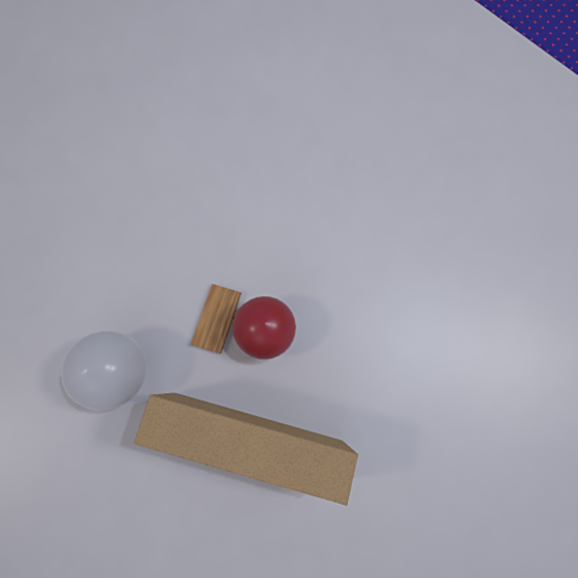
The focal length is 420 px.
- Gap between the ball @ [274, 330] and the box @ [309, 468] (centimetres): 4.9
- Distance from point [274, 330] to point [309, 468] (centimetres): 10.8
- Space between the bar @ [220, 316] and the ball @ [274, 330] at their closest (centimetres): 1.2
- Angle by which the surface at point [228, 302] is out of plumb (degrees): 90
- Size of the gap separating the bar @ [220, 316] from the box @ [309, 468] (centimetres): 4.5
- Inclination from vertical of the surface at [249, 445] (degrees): 90
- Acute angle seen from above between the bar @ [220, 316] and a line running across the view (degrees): 73
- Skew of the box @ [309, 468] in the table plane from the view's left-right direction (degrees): 15
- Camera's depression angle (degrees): 77
